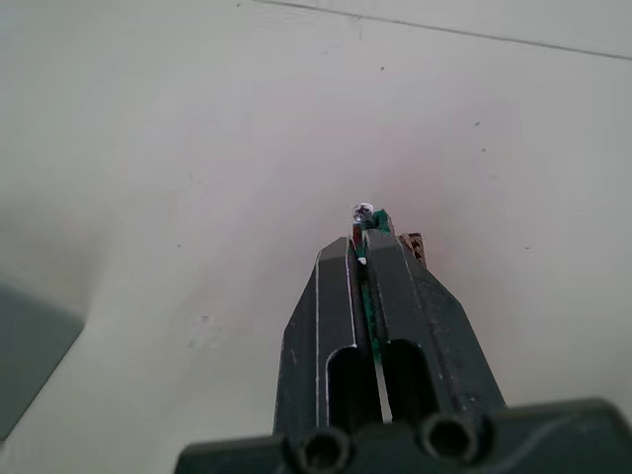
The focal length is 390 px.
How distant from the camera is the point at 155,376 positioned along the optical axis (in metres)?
0.114

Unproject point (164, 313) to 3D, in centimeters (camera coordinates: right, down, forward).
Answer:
(-4.9, 2.6, 12.4)

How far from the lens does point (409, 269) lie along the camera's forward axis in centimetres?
7.2

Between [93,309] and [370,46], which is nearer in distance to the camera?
[93,309]

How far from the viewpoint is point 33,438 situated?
109 mm

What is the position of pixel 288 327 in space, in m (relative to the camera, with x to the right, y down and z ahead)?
(-0.005, 0.017, 0.069)

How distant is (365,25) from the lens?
0.193 m

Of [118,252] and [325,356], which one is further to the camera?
[118,252]

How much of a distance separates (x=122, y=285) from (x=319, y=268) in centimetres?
8.4

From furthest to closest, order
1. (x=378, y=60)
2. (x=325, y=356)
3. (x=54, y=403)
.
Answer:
(x=378, y=60) > (x=54, y=403) > (x=325, y=356)

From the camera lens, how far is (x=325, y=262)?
3.19 inches

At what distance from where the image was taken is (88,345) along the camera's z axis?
0.121 meters

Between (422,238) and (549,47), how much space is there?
0.125 m

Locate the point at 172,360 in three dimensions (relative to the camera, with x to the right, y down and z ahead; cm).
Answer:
(-4.3, 3.8, 11.6)

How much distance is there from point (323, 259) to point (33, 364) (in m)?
0.102

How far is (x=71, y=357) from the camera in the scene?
119mm

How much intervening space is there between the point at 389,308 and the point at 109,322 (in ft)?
0.329

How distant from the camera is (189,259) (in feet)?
0.434

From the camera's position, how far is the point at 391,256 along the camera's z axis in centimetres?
7.5

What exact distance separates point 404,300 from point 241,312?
0.220ft

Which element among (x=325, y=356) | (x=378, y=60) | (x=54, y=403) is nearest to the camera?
(x=325, y=356)

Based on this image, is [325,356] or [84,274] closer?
[325,356]
